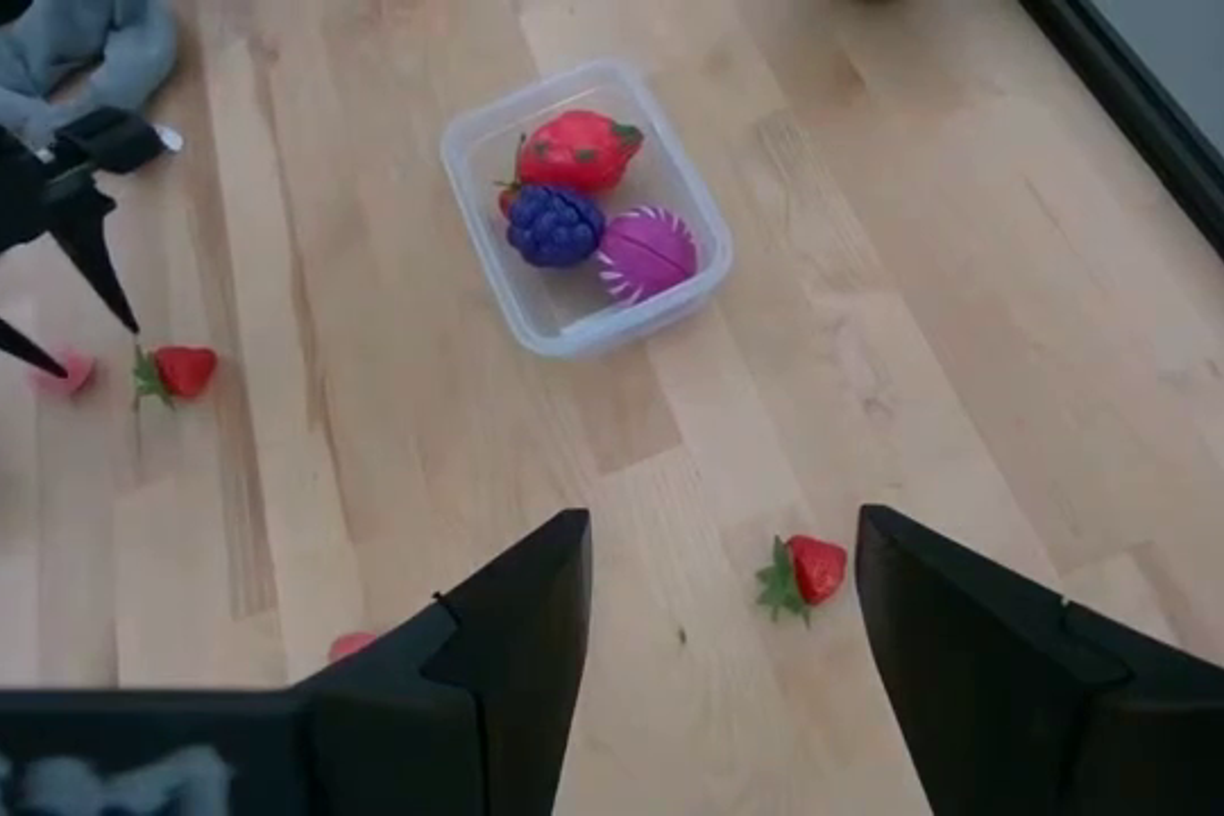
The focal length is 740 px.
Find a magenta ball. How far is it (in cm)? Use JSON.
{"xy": [644, 250], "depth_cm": 38.2}
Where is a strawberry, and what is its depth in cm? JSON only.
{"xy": [801, 579], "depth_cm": 33.5}
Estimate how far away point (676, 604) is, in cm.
36.0
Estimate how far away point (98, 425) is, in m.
0.45
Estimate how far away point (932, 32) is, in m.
0.46
